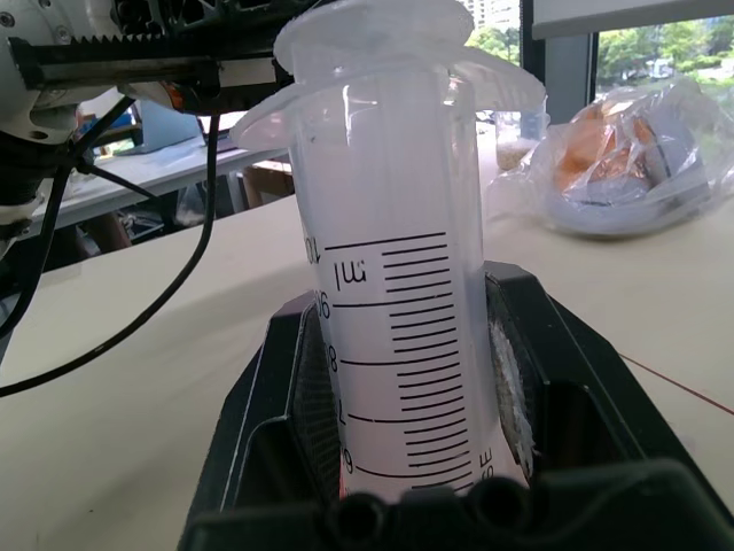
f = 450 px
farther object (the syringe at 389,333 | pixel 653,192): pixel 653,192
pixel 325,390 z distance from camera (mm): 82
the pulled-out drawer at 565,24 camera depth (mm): not in view
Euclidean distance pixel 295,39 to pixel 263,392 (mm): 58
